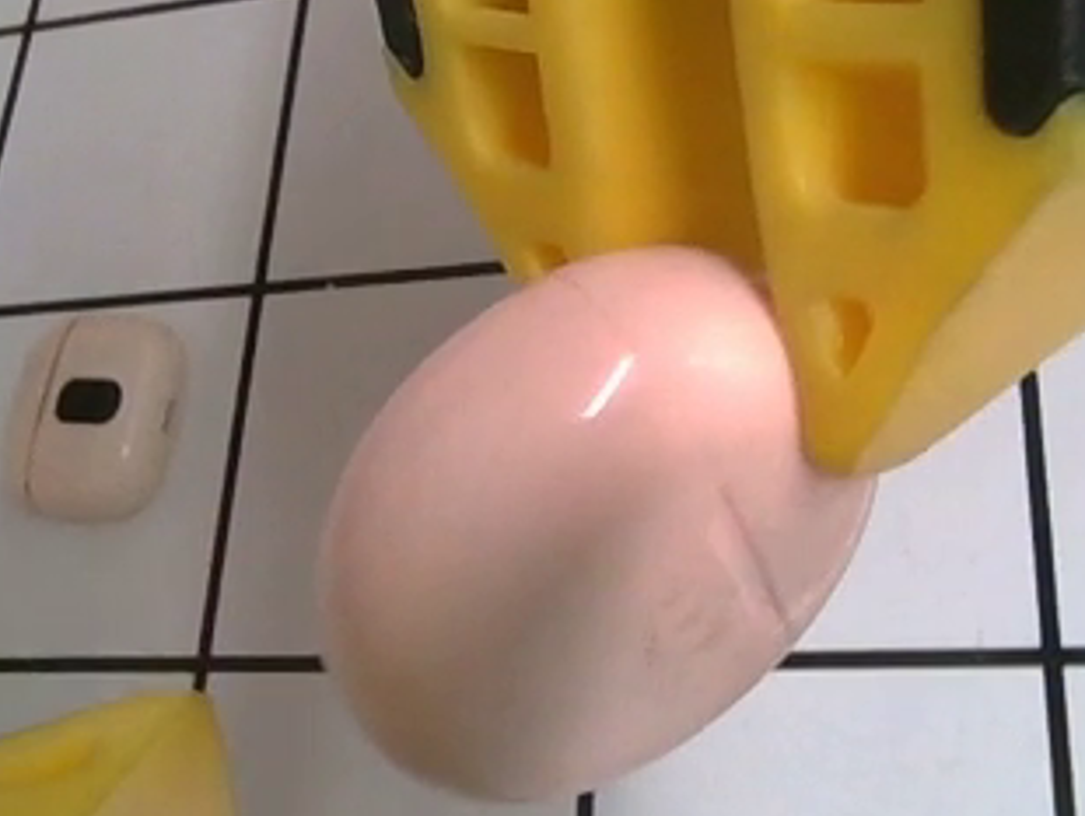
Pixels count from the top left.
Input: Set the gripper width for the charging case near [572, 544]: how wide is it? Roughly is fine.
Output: 4 cm
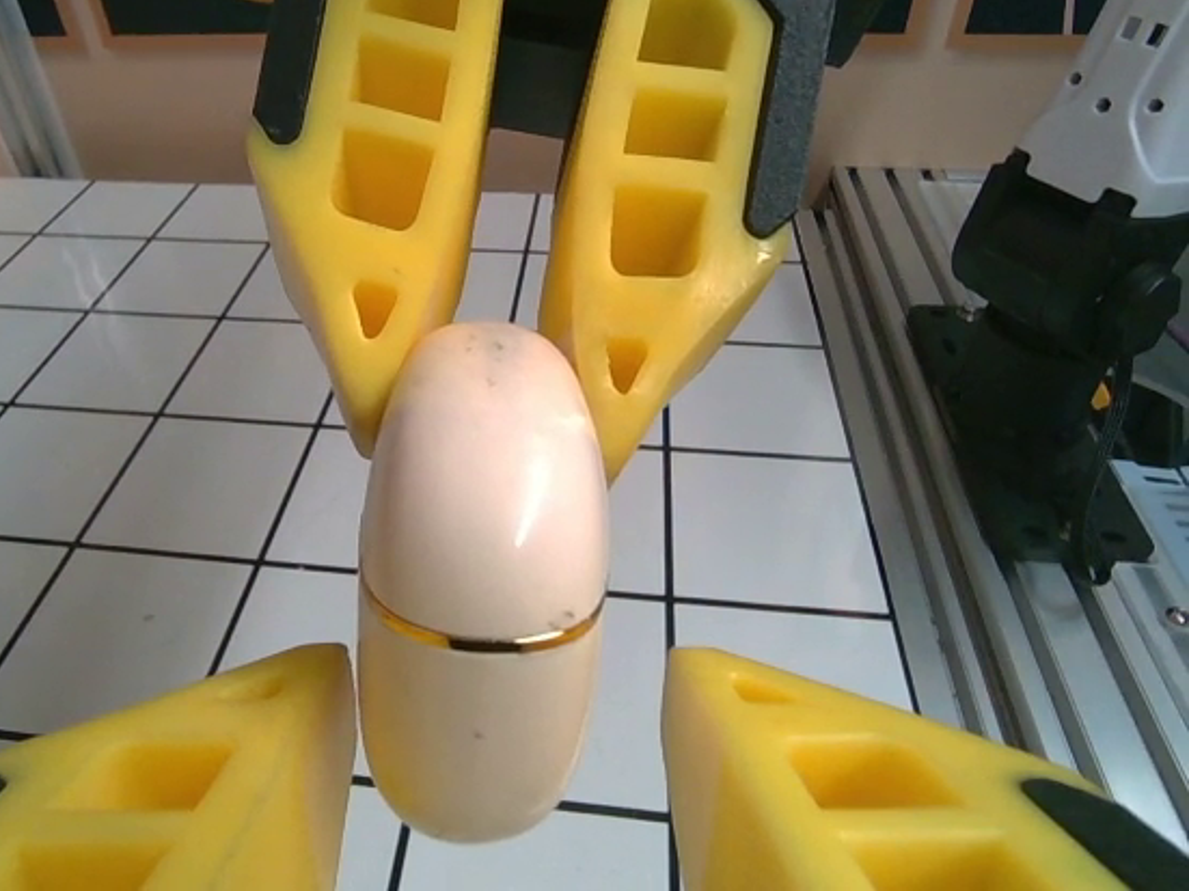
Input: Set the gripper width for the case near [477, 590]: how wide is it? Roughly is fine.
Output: 2 cm
